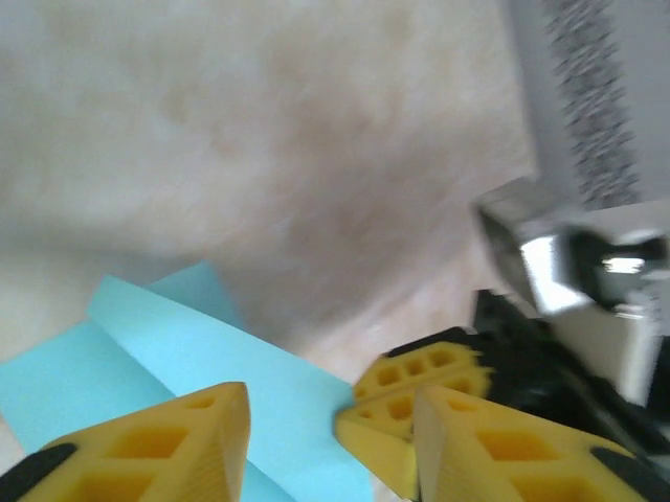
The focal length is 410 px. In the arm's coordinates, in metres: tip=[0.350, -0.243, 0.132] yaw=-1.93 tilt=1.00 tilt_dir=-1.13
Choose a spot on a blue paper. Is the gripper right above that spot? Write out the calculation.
Blue paper: pixel (192, 350)
Going straight down, the gripper lands at: (161, 376)
Error right in the picture ≈ 0.007 m
Error up in the picture ≈ 0.010 m
Picture right, in the arm's axes = (cos(yaw), sin(yaw)) = (cos(-1.93), sin(-1.93)) = (-0.352, -0.936)
Picture up, in the arm's axes = (-sin(yaw), cos(yaw)) = (0.936, -0.352)
Move = error right * picture right + error up * picture up = 0.007 * (-0.352, -0.936) + 0.010 * (0.936, -0.352) = (0.007, -0.010) m
New position = tip + move = (0.350, -0.243) + (0.007, -0.010) = (0.357, -0.253) m
Length of the move = sqrt(0.007^2 + (-0.010)^2) = 0.012 m
Lined up (within 0.02 m)? 0.012 < 0.02, so yes
